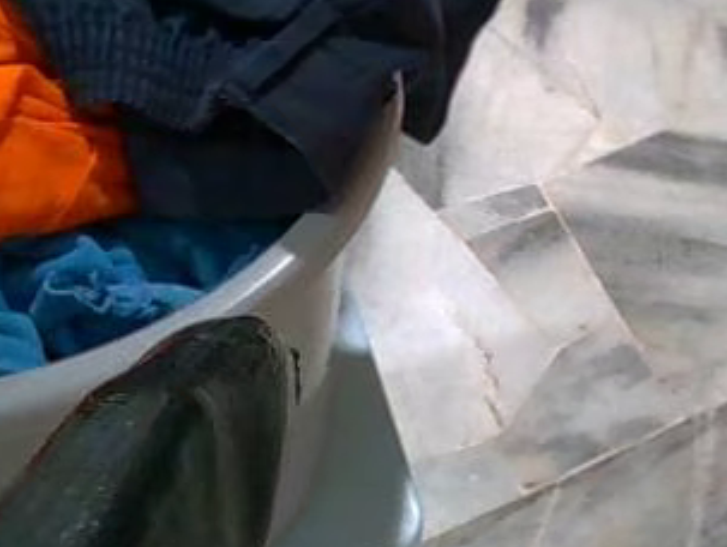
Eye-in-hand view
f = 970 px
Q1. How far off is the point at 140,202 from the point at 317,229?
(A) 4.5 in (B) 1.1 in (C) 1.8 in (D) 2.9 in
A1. (D)

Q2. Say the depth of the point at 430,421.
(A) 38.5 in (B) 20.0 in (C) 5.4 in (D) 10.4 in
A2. (A)

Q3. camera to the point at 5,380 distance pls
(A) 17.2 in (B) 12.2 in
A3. (B)

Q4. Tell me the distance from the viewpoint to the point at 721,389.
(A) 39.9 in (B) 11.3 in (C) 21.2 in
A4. (A)

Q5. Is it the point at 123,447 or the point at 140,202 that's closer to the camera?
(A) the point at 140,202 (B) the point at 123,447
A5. (B)

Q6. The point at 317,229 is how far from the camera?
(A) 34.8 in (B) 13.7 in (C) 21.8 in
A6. (B)

